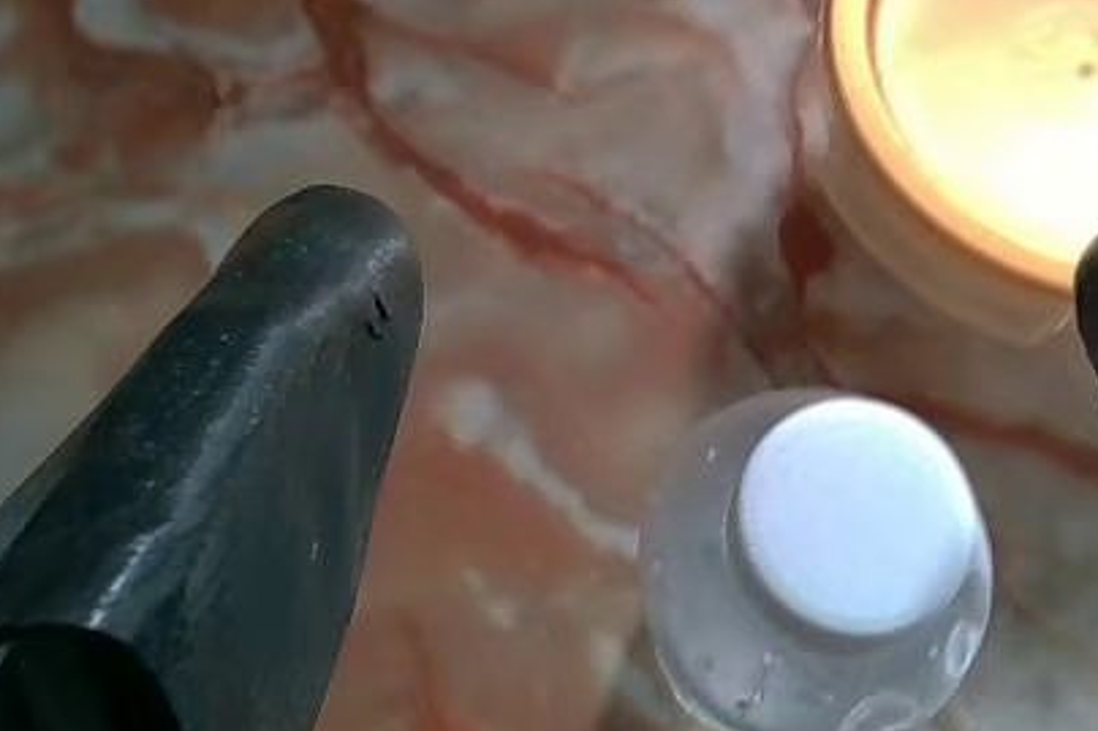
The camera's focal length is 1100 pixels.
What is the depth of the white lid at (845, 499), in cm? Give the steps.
Physical size ≈ 2.8 cm
Opposite edges: (802, 412), (908, 623)
Apparent size = √((908 - 802)² + (623 - 412)²) = 236 px
Distance from the camera = focal length × physical size / apparent size = 1100 × 2.8 / 236 = 13.1 cm
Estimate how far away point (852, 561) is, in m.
0.133
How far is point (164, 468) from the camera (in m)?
0.061
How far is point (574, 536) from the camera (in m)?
0.263
